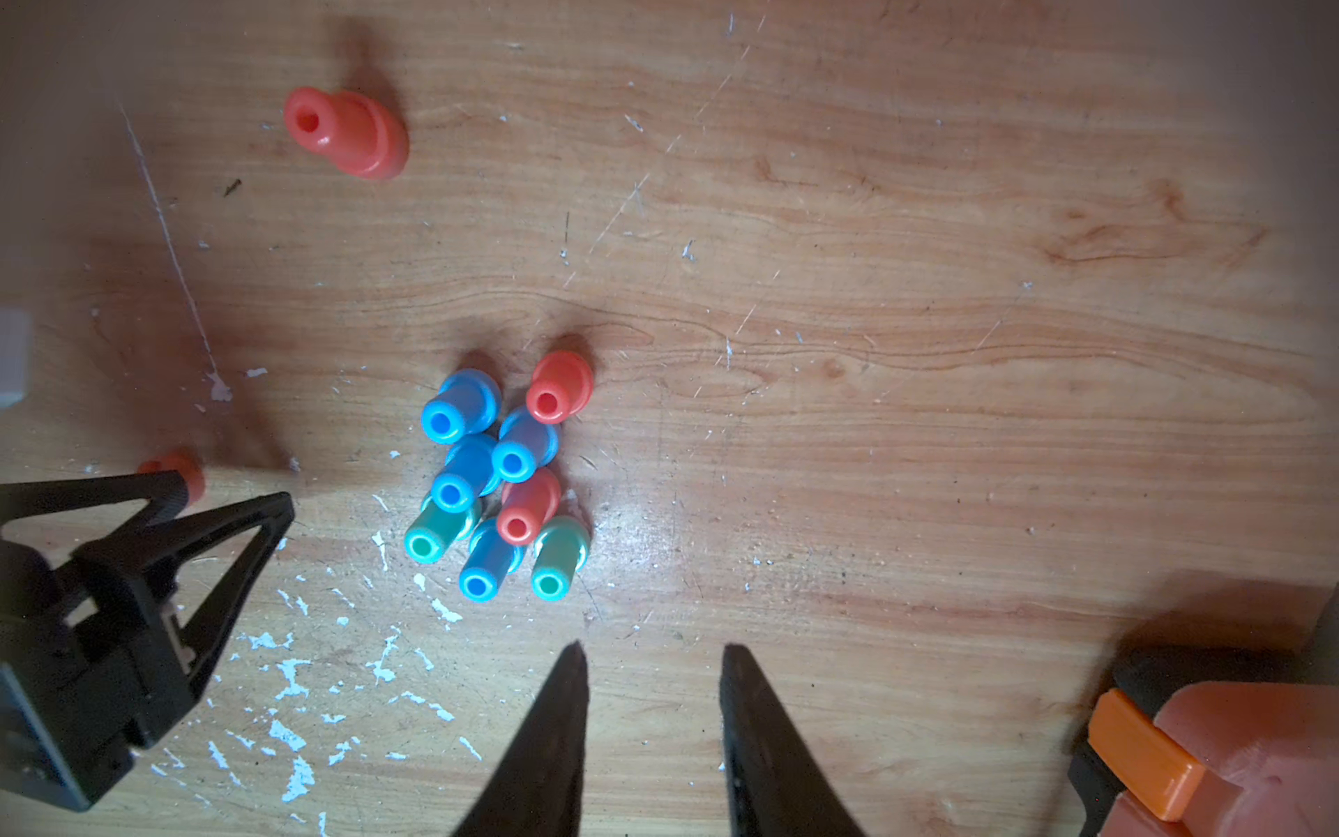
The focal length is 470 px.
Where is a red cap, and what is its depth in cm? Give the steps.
Position in the image: (341, 126)
Opposite edges: (332, 162), (362, 96)
Span in pixels = sqrt((362 - 332)**2 + (162 - 96)**2) = 72 px
Physical span ~ 2.5 cm
Distance from the camera = focal length * physical span / span in pixels = 470 * 2.5 / 72 = 16.3 cm
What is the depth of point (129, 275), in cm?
20.2
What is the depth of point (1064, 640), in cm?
24.4
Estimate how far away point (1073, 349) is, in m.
0.20
